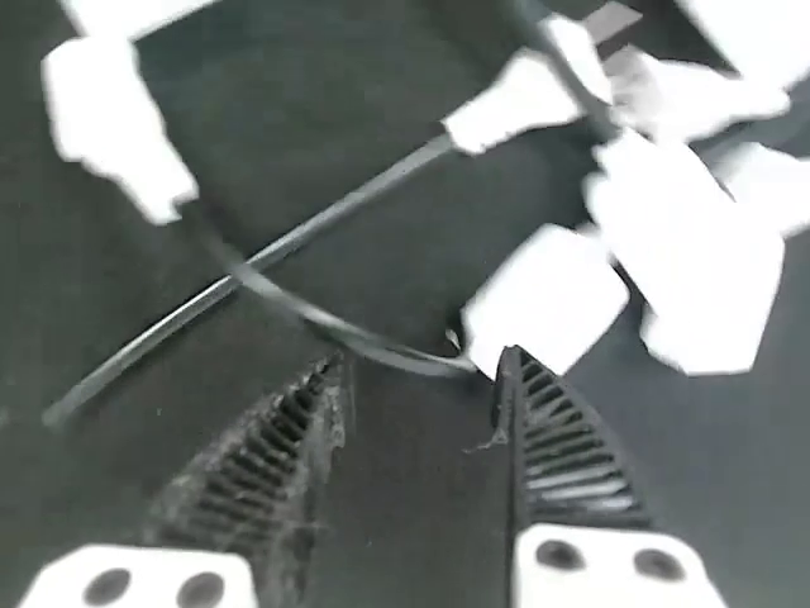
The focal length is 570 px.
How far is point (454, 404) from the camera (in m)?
0.198
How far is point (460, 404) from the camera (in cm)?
19.8
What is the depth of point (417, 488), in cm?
20.5
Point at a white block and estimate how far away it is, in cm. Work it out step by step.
Position in the image: (546, 298)
Endpoints: (480, 371), (606, 245)
Apparent size = sqrt((606 - 480)^2 + (371 - 245)^2) = 178 px
Actual size: about 5.5 cm
Distance = focal length * actual size / apparent size = 570 * 5.5 / 178 = 17.6 cm
